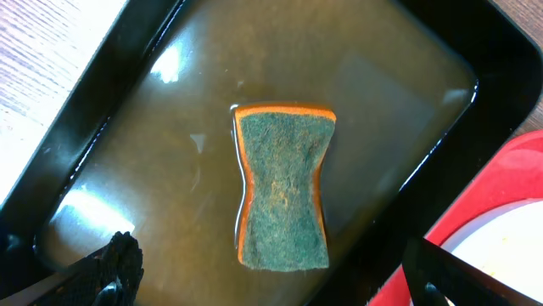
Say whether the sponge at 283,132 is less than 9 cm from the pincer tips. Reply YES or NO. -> YES
